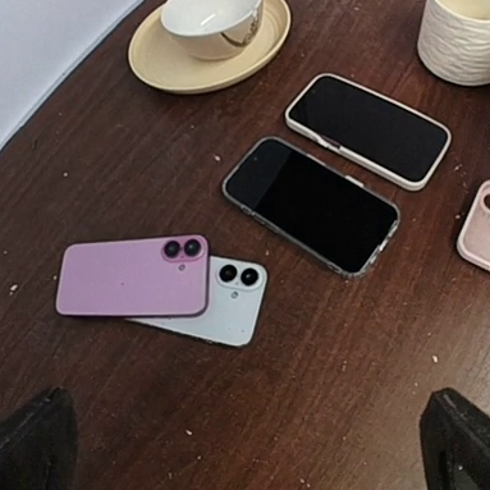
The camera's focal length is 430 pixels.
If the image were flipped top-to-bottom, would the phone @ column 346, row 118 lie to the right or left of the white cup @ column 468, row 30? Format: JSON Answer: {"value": "left"}
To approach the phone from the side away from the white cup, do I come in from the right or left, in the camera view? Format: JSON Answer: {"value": "left"}
